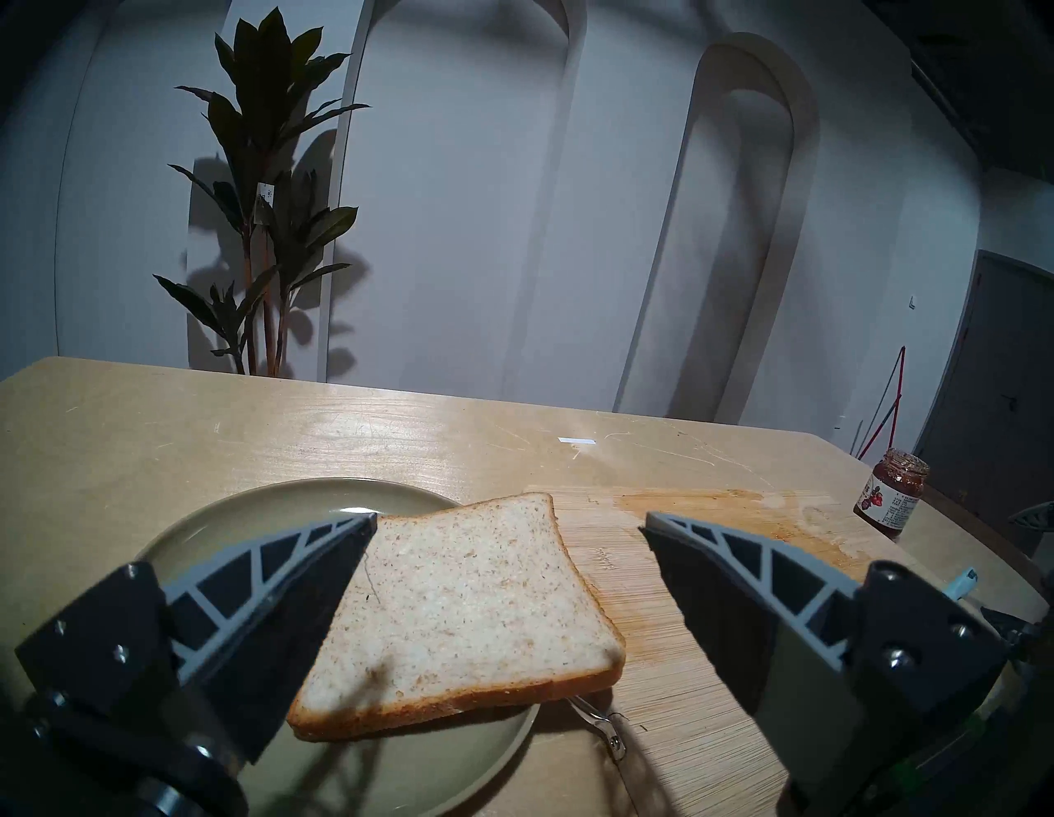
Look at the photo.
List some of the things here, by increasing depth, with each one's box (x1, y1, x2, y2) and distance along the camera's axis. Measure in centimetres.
- green plate: [142, 479, 539, 817], 12.3 cm
- wooden cutting board: [541, 488, 937, 815], 13.5 cm
- metal utensil: [567, 696, 626, 763], 15.3 cm
- slice of bread: [287, 493, 625, 741], 16.7 cm
- glass jam jar: [854, 448, 930, 539], 33.8 cm
- green potted plant: [155, 7, 368, 376], 89.2 cm

